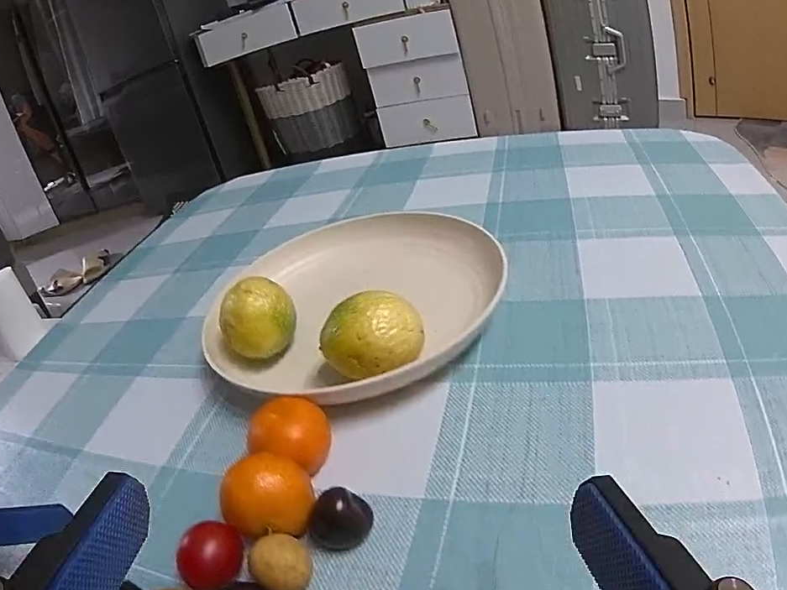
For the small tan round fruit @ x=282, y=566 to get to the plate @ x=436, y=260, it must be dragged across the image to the right.
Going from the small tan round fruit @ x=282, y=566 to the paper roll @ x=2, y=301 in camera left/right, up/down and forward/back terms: 53 centimetres to the left, 15 centimetres up and 48 centimetres forward.
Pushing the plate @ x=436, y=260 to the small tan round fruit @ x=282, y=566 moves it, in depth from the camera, closer
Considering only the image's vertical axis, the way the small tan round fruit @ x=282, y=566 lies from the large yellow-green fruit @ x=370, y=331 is down.
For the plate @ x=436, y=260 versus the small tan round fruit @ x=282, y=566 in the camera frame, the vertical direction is up.
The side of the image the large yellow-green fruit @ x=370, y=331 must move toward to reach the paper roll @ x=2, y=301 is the left.
